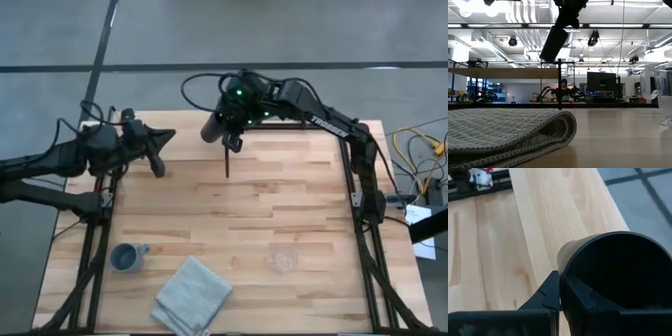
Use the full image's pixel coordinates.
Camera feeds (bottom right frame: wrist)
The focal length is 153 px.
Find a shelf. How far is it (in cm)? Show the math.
Position in the image: (554, 219)
Opposite edges: (523, 227), (615, 205)
Apparent size = √((615 - 523)² + (227 - 205)²) = 95 px
True size ≈ 19.1 cm
Depth = focal length · true size / apparent size = 153 · 19.1 / 95 = 30.8 cm
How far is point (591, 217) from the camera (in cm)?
29.7
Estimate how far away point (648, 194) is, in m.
1.577
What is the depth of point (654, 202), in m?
1.539
